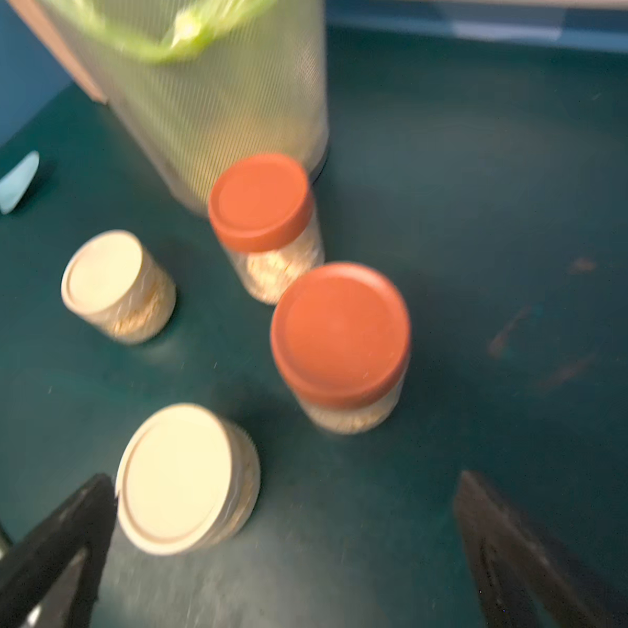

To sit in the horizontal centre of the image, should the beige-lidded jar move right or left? Right
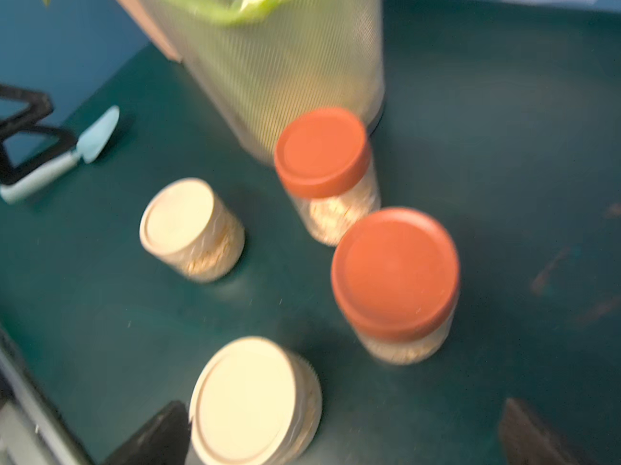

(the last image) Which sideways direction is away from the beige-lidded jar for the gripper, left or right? Right
